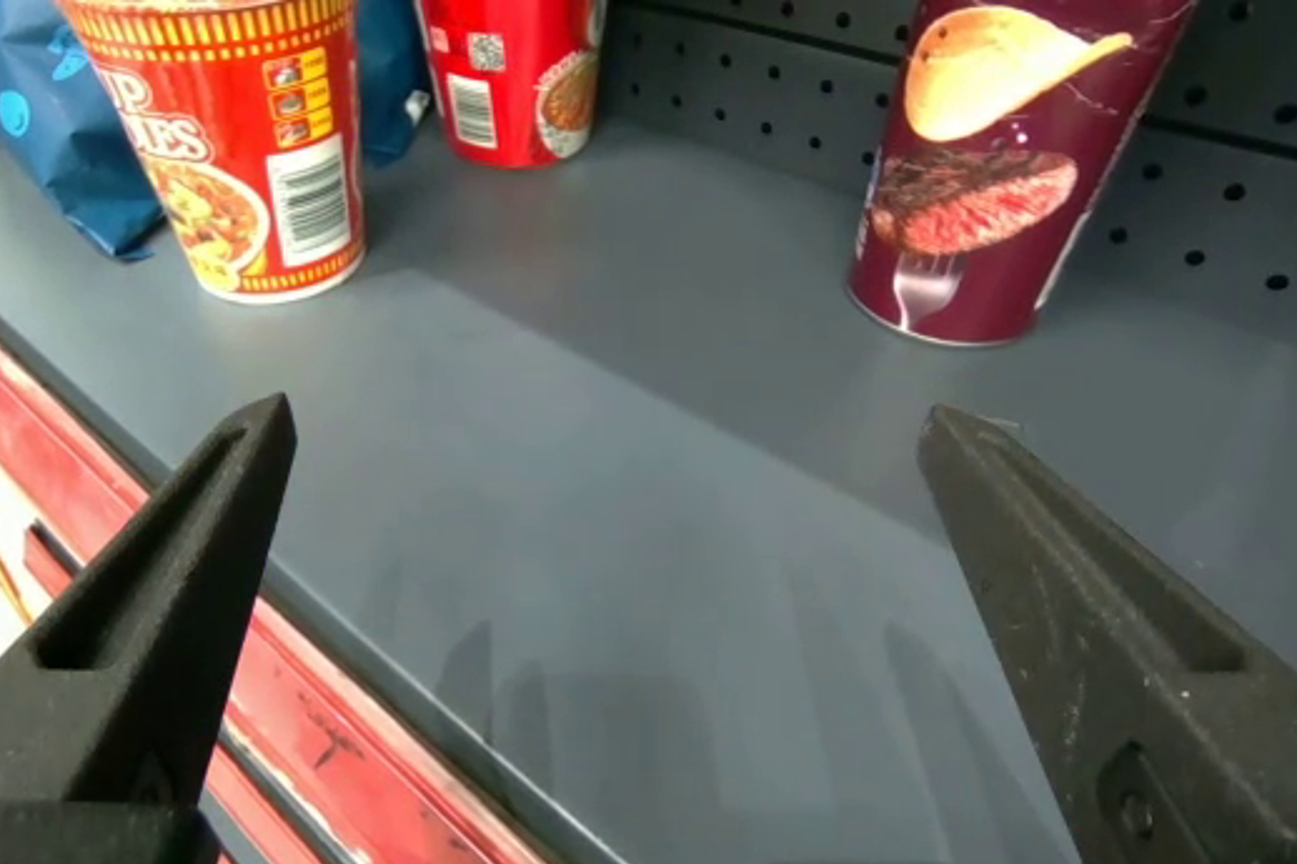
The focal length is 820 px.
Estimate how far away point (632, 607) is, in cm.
20.9
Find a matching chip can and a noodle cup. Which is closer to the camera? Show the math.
Matching chip can: pixel (1027, 78), depth ≈ 21.9 cm
Noodle cup: pixel (512, 51), depth ≈ 32.0 cm
Compare the depths: 21.9 < 32.0
Answer: matching chip can
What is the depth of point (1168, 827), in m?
0.07
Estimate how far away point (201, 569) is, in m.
0.09
